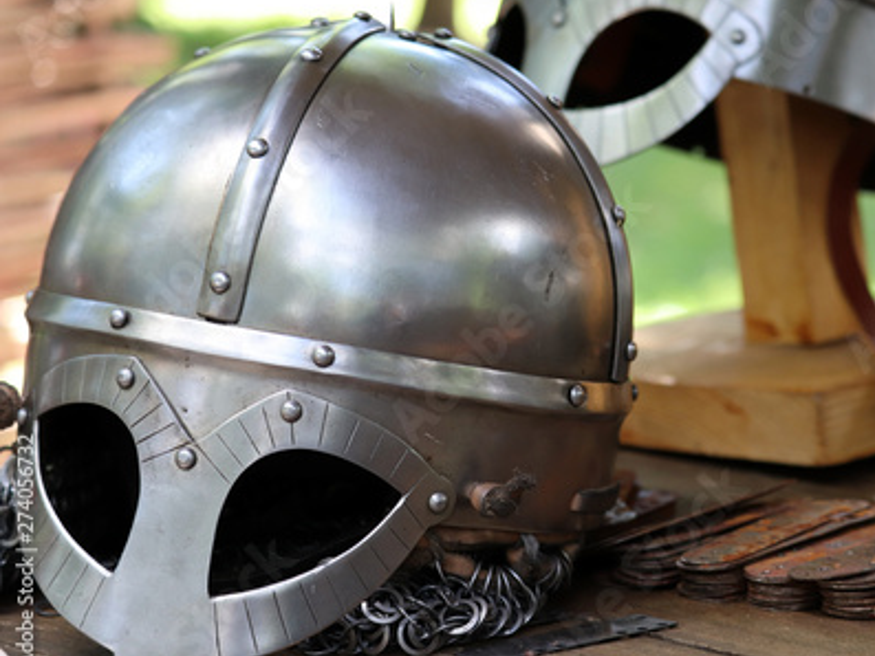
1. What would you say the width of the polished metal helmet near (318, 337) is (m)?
0.223 m
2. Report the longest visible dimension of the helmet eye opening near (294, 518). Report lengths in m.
0.076 m
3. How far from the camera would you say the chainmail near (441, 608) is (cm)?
85.2 cm
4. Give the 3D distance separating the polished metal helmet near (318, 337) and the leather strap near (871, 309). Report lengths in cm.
41.4 cm
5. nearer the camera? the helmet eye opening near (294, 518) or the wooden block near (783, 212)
The helmet eye opening
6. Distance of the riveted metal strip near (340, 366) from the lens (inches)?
32.1 in
